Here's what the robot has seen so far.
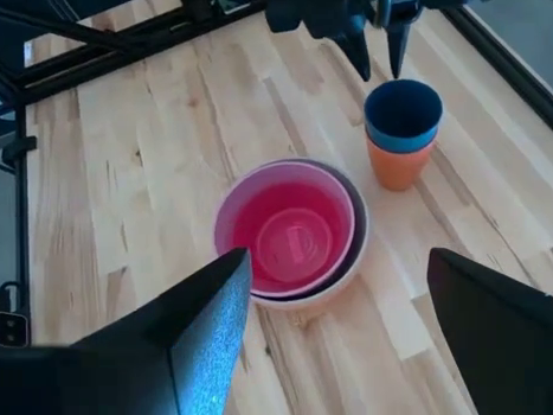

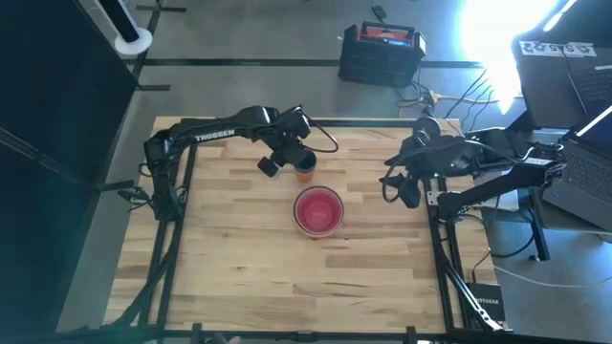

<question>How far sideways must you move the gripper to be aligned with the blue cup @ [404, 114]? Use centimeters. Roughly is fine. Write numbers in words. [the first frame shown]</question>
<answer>Ten centimetres right</answer>
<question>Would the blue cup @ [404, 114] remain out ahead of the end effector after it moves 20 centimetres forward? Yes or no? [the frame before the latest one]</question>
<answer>Yes</answer>
